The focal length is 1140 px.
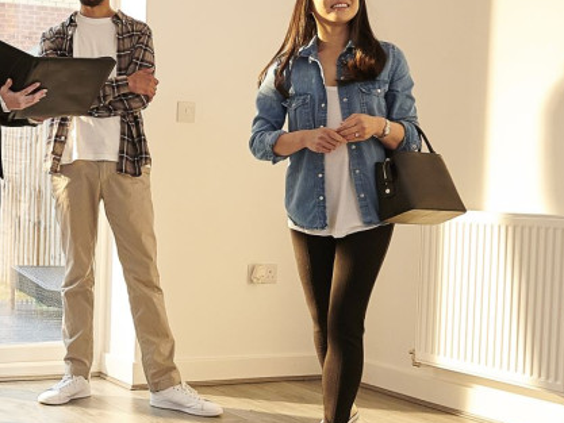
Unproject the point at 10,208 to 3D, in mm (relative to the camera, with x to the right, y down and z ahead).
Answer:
(-1135, -11, 4710)

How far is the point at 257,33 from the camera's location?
4.90 metres

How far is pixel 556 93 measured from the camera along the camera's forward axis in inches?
161

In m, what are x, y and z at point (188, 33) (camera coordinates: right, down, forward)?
(-0.39, -0.74, 4.70)

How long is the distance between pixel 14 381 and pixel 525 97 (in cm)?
232

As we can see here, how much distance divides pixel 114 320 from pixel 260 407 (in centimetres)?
83

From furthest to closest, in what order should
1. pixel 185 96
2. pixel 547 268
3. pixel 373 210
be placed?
1. pixel 185 96
2. pixel 547 268
3. pixel 373 210

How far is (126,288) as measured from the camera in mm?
4625

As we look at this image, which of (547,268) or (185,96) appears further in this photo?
(185,96)

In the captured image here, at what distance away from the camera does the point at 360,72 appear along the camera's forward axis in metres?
3.32

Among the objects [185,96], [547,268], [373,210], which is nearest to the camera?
[373,210]

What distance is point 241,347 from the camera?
492cm

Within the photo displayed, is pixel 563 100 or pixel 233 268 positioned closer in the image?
pixel 563 100

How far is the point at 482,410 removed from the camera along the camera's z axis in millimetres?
4324

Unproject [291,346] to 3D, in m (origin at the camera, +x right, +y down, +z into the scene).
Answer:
(0.04, 0.60, 5.06)

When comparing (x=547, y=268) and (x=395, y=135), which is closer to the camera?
(x=395, y=135)

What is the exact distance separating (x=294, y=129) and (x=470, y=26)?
52.4 inches

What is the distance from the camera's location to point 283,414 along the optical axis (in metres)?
4.25

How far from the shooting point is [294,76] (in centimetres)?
345

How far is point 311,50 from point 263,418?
1440mm

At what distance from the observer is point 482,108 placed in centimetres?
440

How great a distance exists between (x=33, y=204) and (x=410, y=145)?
1.99 m

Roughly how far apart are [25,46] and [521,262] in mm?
2215
